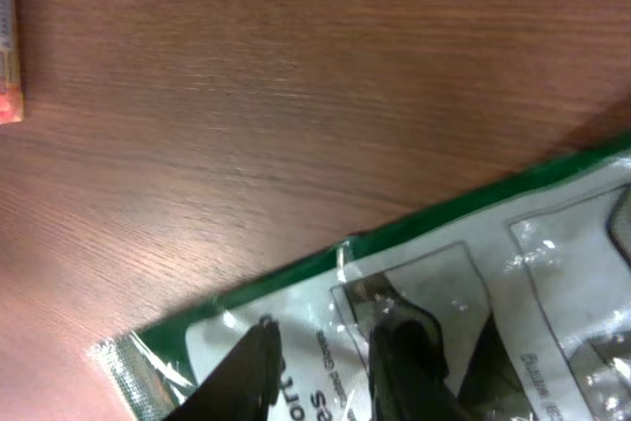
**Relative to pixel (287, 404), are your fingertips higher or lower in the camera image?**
In the camera image, the fingertips appear higher than pixel (287, 404).

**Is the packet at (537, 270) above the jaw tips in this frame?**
Yes.

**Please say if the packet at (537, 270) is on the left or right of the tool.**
Going by the photo, right.

